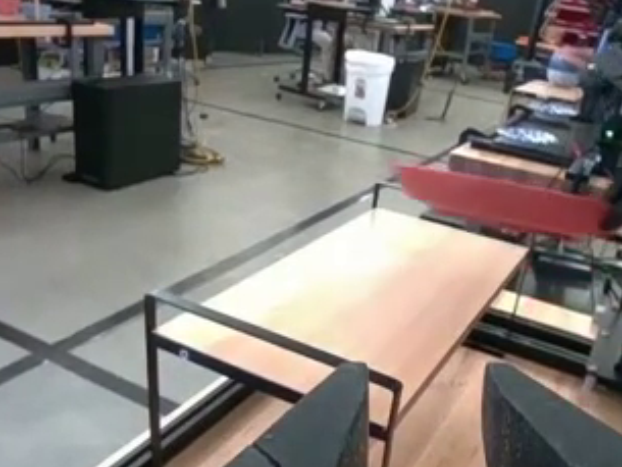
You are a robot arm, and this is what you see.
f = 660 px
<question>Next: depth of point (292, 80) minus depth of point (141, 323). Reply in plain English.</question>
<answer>How much farther point (292, 80) is than point (141, 323) from the camera: 3.54 m.</answer>
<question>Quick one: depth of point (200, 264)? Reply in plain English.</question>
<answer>The z-distance from the camera to point (200, 264) is 3.04 m.</answer>
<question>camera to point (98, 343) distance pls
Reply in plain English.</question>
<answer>The range from the camera to point (98, 343) is 2.36 m.</answer>
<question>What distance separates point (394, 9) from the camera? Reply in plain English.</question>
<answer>The camera's distance to point (394, 9) comes out to 5.47 m.</answer>
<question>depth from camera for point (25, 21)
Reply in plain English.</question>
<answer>The camera sees point (25, 21) at a depth of 3.34 m.</answer>
